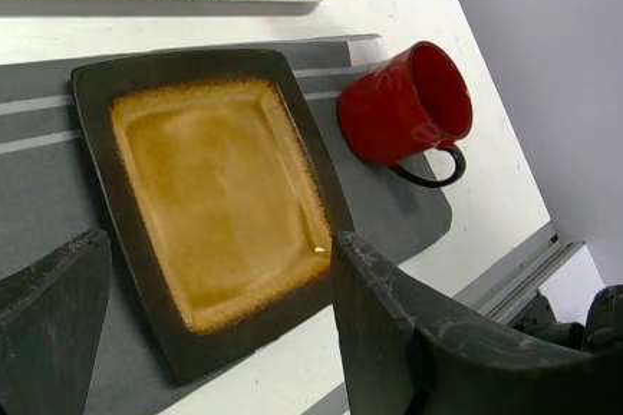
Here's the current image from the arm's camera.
> Where does the small glossy red cup at (x=411, y=108) sit laterally compared with the fingertips? Roughly is fine.
14 centimeters right, approximately.
> if the hand moves 47 centimeters straight ahead, does it still fall short of the small glossy red cup at (x=411, y=108)
Nope
